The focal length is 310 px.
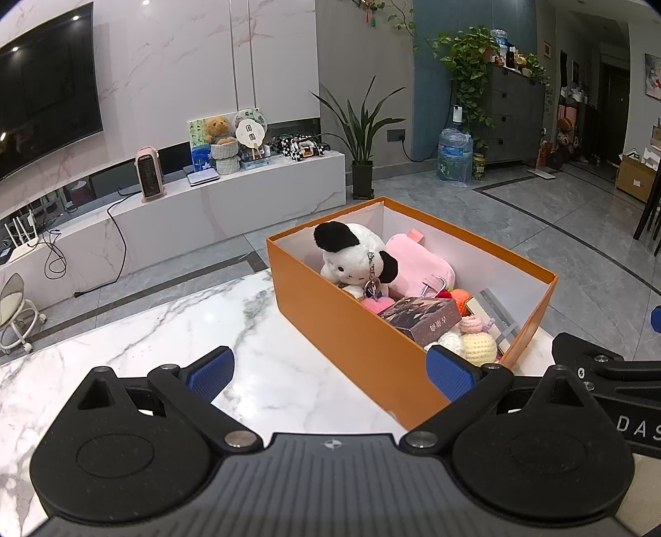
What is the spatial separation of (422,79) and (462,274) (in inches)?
81.46

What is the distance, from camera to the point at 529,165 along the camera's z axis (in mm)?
2668

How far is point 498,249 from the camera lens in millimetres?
345

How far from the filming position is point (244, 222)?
1477mm

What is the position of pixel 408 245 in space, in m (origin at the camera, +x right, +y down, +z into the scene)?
(0.110, -0.043, 0.433)

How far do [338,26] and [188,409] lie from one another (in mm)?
2009

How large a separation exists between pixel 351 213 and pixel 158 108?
53.48 inches

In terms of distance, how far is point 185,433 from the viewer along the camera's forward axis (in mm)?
57

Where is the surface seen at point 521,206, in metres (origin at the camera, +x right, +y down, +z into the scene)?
(1.267, -0.465, 1.753)

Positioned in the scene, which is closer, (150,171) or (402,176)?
(150,171)

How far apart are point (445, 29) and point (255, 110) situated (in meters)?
1.629

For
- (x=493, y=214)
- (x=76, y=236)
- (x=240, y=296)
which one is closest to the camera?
(x=240, y=296)

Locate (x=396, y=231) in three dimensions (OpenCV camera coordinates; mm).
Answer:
(103, -71, 484)

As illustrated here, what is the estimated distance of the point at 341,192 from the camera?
1.689 m

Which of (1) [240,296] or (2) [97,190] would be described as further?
(2) [97,190]

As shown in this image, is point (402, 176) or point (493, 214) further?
point (402, 176)

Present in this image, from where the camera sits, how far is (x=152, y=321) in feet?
1.380

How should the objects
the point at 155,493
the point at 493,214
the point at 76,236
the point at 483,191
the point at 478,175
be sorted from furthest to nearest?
1. the point at 478,175
2. the point at 483,191
3. the point at 493,214
4. the point at 76,236
5. the point at 155,493

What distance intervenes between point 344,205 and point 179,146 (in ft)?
3.200

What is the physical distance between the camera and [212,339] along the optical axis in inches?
15.44

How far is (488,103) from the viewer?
1.876 m

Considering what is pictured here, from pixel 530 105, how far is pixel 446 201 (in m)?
1.662

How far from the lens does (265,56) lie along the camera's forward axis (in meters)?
1.304
